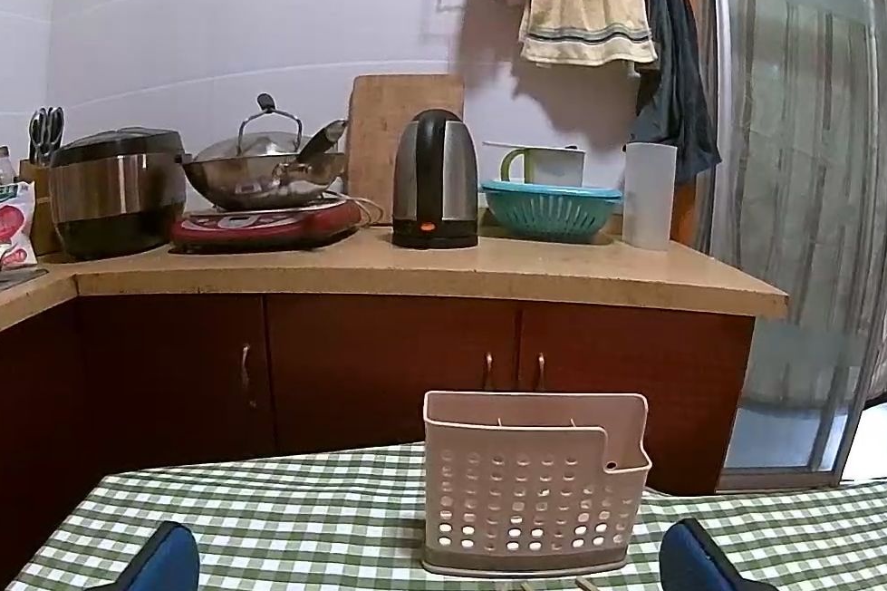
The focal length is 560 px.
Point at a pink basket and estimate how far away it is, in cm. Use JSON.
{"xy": [534, 479], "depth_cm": 41.9}
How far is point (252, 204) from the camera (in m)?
0.928
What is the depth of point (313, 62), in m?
1.165
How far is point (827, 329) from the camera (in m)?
1.526
